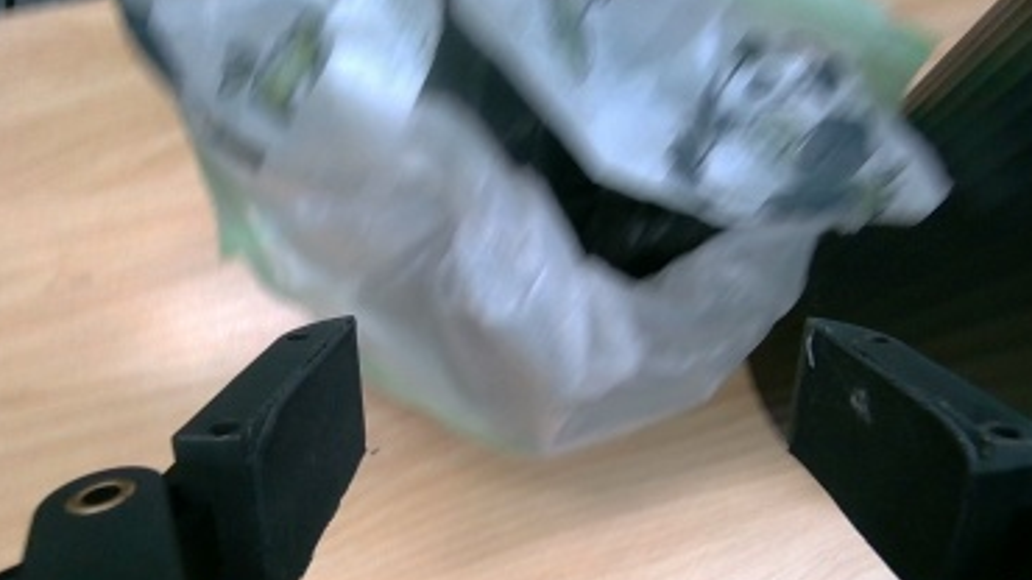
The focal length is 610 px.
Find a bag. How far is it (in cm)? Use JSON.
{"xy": [539, 249], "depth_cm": 18.6}
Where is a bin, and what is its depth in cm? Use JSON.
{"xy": [1025, 165], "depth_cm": 16.0}
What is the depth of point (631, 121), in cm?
17.4
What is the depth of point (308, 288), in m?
0.248
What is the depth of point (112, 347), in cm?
31.9
